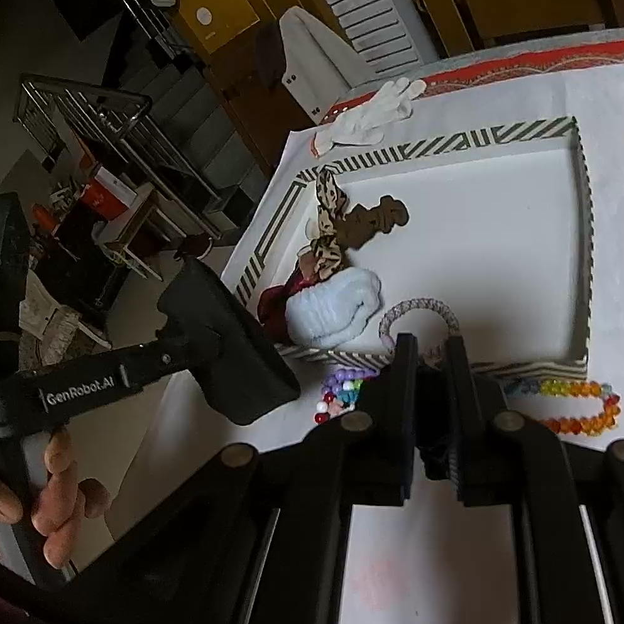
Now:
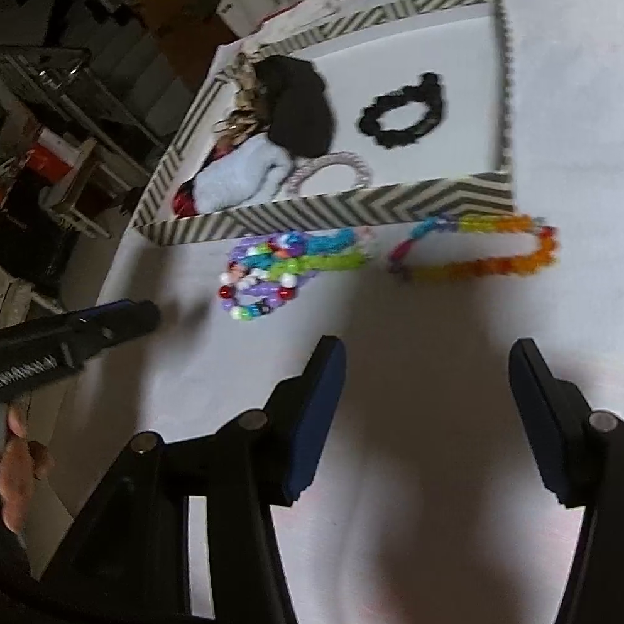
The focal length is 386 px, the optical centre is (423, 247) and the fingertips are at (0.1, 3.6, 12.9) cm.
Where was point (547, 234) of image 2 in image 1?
[612, 401]
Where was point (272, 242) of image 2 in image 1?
[367, 380]
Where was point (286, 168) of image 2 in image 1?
[373, 307]
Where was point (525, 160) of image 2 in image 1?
[598, 326]
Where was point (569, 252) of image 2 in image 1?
out of view
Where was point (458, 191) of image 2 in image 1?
[542, 367]
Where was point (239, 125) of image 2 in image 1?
[326, 261]
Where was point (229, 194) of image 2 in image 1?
[321, 326]
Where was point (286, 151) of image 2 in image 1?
[374, 291]
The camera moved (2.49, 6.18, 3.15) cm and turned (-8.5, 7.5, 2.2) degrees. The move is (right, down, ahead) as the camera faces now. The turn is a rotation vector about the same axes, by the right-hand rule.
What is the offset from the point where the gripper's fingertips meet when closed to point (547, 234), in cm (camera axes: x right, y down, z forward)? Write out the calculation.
Same point in image 1: (612, 401)
Lens distortion: too large to triangulate
Estimated depth ≈ 18.6 cm
Right of the camera ≈ 6.2 cm
Down from the camera ≈ -0.6 cm
From the fingertips = (right, down, depth) − fingertips = (6.2, -0.6, 18.6) − (0.1, 3.6, 12.9) = (6.1, -4.2, 5.7) cm
If I closed now, would that point be between the fingertips? no
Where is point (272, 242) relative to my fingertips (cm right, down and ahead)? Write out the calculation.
Same point in image 1: (367, 380)
Lens distortion: too large to triangulate
Estimated depth ≈ 23.5 cm
Right of the camera ≈ -9.7 cm
Down from the camera ≈ -0.3 cm
From the fingertips = (right, down, depth) − fingertips = (-9.7, -0.3, 23.5) − (0.1, 3.6, 12.9) = (-9.8, -3.9, 10.6) cm
If I closed now, would that point be between the fingertips? no
